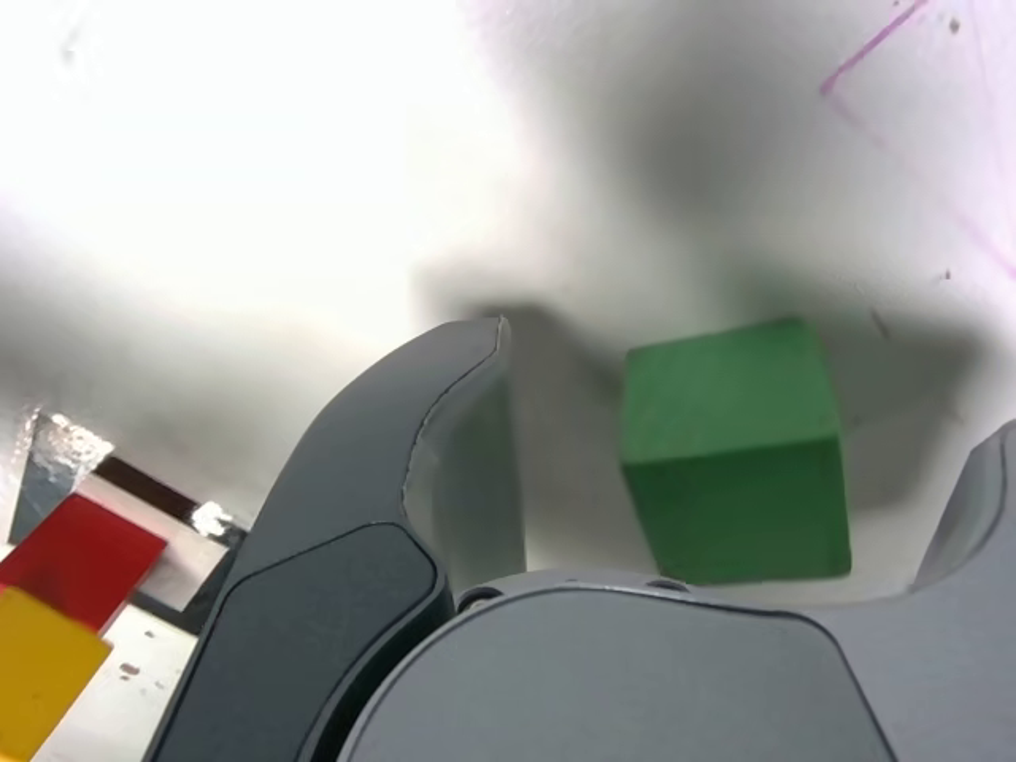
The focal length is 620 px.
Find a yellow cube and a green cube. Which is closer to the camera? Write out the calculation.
Yellow cube: at (51, 654), depth ≈ 20.3 cm
Green cube: at (732, 461), depth ≈ 11.4 cm
Comparison: 11.4 < 20.3
Closer to the camera: green cube
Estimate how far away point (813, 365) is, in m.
0.123
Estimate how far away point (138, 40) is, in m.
0.128
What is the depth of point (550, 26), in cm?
11.2
